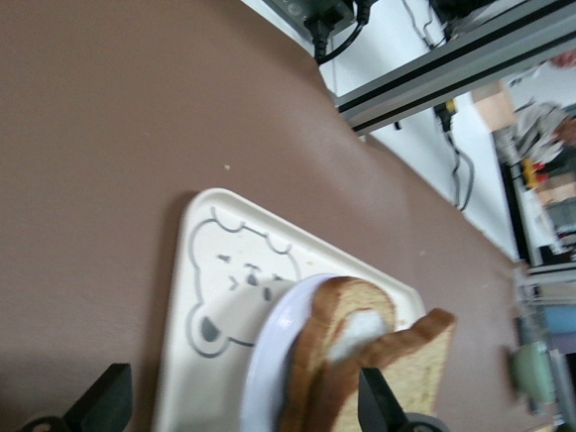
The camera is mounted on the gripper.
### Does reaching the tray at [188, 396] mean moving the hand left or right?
Left

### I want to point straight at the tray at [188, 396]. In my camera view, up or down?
Down

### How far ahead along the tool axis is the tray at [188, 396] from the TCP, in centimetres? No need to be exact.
6 centimeters

